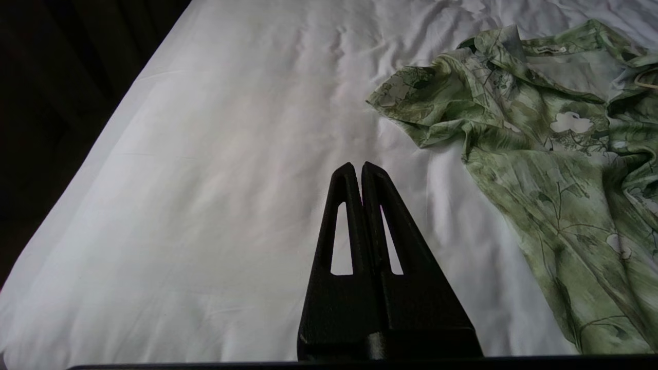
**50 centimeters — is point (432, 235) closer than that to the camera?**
Yep.

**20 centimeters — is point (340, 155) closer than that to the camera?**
Nope.

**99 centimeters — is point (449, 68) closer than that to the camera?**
Yep.

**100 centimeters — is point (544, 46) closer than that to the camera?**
Yep.

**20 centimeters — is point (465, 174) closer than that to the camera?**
Nope.

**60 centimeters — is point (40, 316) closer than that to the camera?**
Yep.

